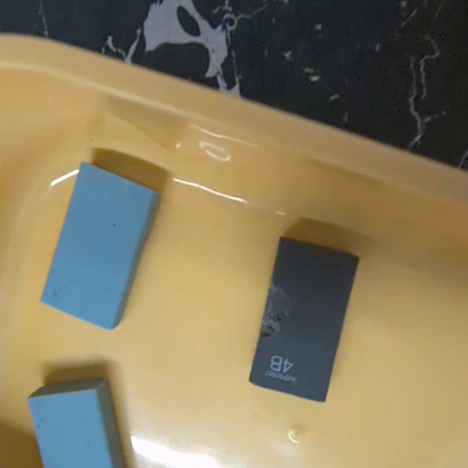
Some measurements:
Query: Looking through the back of a transparency of this image, is the dark grey eraser at pixel (312, 272) on the left or right of the smooth blue block eraser at pixel (109, 217)?
Result: left
Query: Which side of the smooth blue block eraser at pixel (109, 217), right or left from the camera's view, is farther from the dark grey eraser at pixel (312, 272) for a hand to reach in?
Result: left
